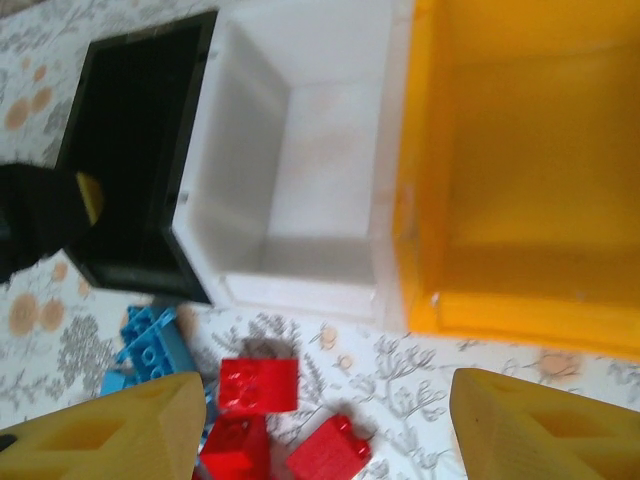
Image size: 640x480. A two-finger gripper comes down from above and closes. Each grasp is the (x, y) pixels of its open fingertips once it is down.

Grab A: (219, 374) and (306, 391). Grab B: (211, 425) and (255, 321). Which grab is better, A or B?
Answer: A

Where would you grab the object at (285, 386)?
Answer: [[215, 376], [311, 394]]

